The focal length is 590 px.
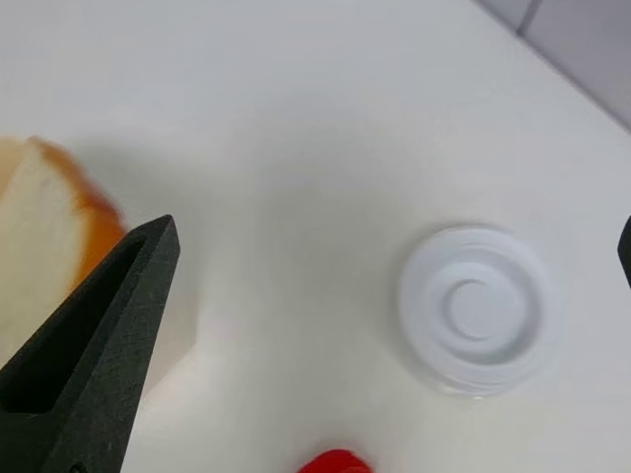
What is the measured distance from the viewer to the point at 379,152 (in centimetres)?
44.3

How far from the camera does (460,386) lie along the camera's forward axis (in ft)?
1.22

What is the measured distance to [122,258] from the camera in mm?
104

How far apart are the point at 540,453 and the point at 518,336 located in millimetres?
74

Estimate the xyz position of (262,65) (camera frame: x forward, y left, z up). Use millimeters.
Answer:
(472, 41, 135)

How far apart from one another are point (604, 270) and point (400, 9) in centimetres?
27.0

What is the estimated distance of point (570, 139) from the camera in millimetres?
456

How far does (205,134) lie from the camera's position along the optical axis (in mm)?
444

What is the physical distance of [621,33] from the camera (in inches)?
16.55

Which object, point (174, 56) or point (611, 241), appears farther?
point (174, 56)

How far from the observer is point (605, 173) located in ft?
1.46

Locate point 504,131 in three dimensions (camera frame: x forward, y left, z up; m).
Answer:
(0.456, -0.148, 0.082)

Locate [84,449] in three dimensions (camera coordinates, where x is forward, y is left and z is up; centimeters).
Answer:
(7.7, 3.0, -2.8)

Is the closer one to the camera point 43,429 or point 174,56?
point 43,429

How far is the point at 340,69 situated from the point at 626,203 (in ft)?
0.80

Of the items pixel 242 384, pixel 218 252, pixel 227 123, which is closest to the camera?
pixel 242 384

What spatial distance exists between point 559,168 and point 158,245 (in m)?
0.40

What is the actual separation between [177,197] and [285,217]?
0.08 metres

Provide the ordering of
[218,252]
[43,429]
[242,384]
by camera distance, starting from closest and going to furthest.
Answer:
[43,429] < [242,384] < [218,252]

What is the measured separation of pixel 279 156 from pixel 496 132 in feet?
0.56

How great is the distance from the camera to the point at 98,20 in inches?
19.10

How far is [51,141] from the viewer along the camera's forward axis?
1.438 ft

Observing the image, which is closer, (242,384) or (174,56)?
(242,384)
